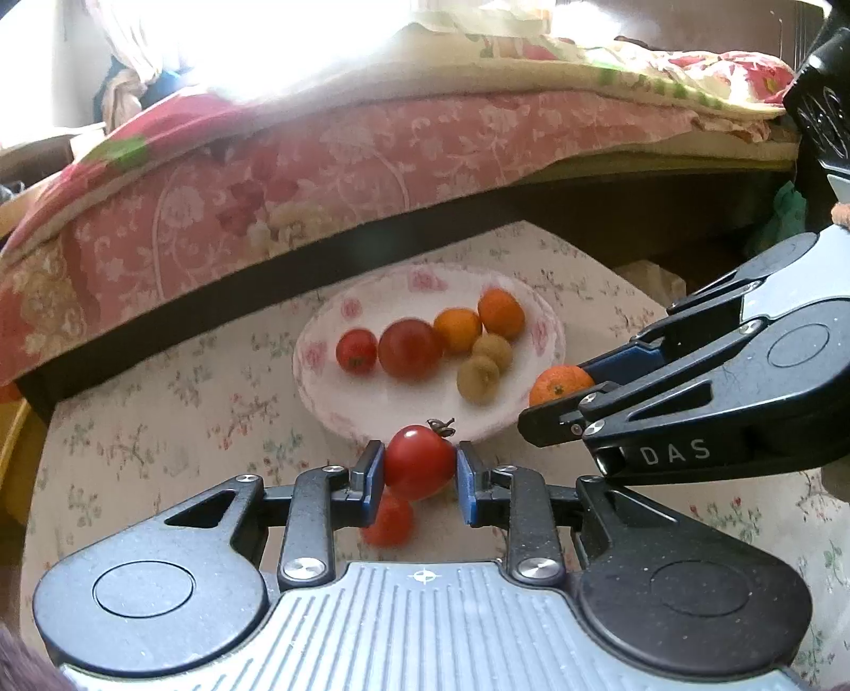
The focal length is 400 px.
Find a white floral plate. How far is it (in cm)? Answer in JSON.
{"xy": [361, 409], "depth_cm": 25.1}
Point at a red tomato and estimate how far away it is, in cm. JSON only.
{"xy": [358, 344], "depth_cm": 26.5}
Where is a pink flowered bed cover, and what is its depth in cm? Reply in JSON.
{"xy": [207, 185], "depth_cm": 28.9}
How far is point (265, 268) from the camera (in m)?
0.339
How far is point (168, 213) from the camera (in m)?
0.283
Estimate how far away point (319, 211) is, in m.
0.334
